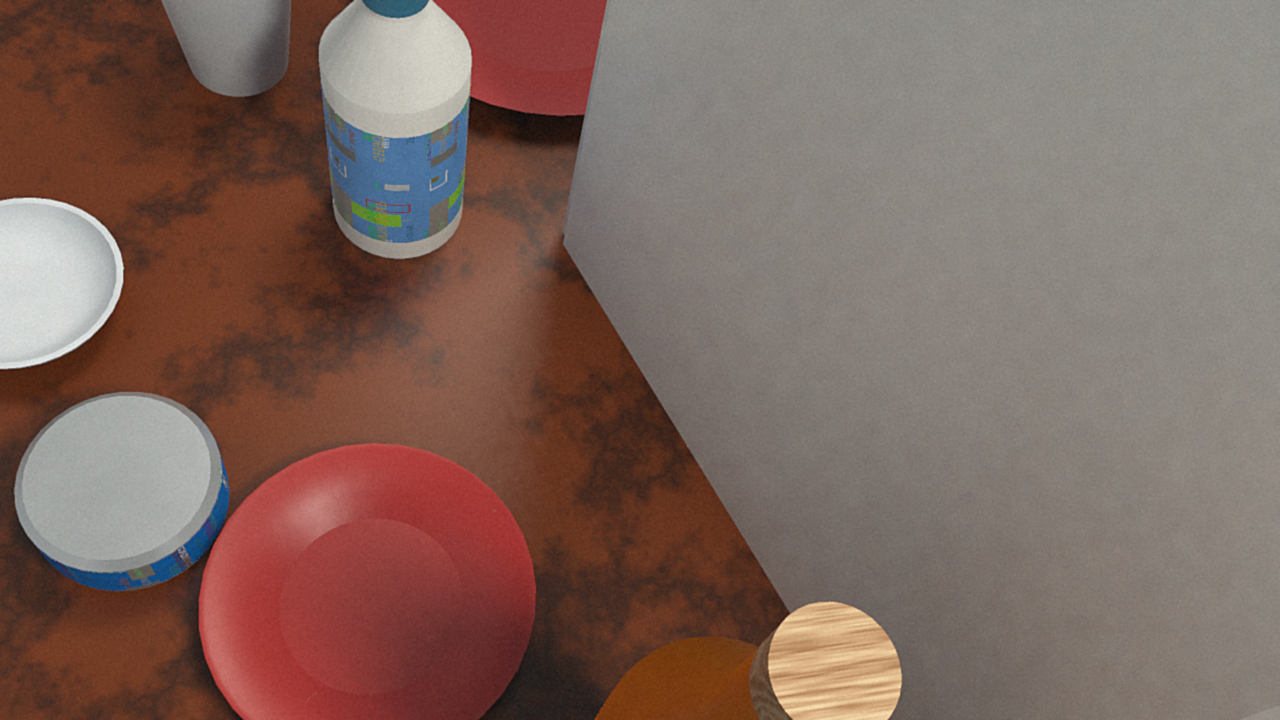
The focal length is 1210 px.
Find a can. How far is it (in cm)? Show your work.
Location: (123, 491)
Edge pixels: (88, 399), (154, 584)
Span in pixels = √((154 − 88)² + (584 − 399)²) = 196 px
Actual span ≈ 8.8 cm
Depth = focal length × actual span ÷ span in pixels = 1210 × 8.8 ÷ 196 = 54.3 cm
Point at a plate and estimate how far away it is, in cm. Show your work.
Location: (367, 591)
Edge pixels: (202, 581), (534, 581)
Span in pixels = 534 − 202 = 332 px
Actual span ≈ 14.5 cm
Depth = focal length × actual span ÷ span in pixels = 1210 × 14.5 ÷ 332 = 52.8 cm
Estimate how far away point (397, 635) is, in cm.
54.5
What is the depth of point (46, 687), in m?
0.515
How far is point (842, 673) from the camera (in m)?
0.263
